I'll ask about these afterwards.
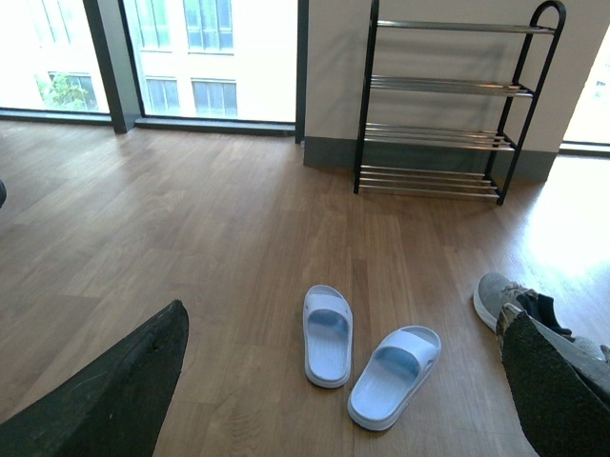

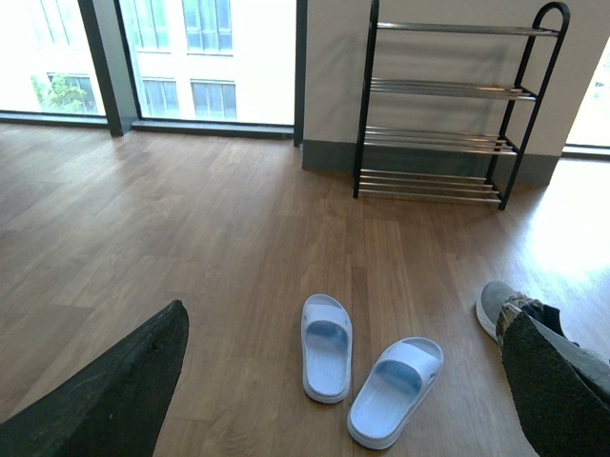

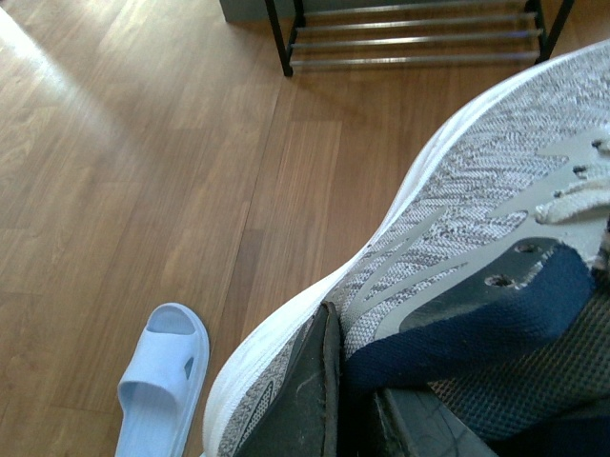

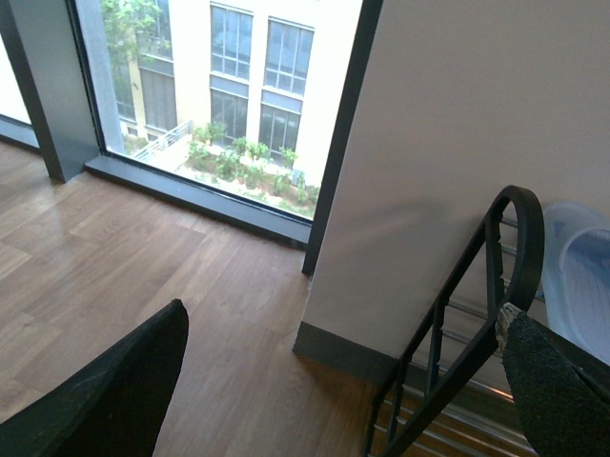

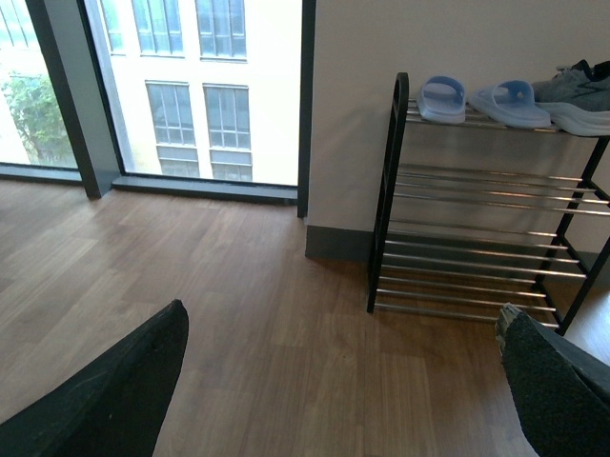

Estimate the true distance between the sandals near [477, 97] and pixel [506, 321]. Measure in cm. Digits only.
80
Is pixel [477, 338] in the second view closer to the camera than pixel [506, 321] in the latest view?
no
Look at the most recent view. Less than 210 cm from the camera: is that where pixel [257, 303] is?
yes
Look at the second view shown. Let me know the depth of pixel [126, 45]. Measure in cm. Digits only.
171
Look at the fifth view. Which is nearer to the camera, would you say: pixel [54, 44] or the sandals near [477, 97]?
sandals near [477, 97]
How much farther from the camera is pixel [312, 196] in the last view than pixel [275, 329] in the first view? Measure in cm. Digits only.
33
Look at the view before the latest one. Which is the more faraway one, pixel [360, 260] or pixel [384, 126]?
pixel [360, 260]
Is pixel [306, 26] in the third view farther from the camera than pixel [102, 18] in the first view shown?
no
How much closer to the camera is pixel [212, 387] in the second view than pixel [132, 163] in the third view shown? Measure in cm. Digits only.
11
